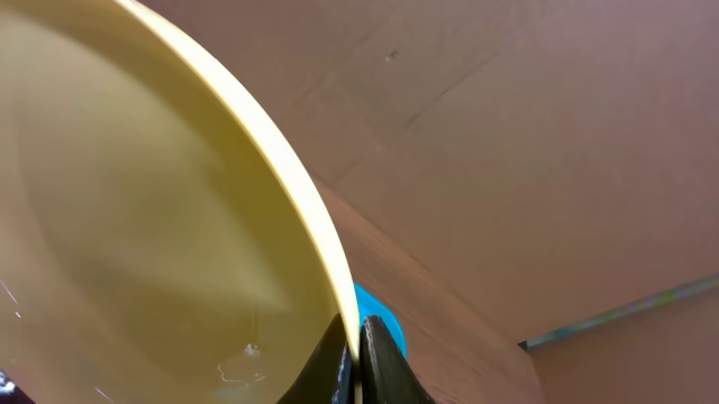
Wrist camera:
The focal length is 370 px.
Give a pixel on the pale yellow-green plate, and its distance along the optical axis in centimetres. It may not be in the frame, in which case answer unknown.
Answer: (135, 225), 12.4 cm
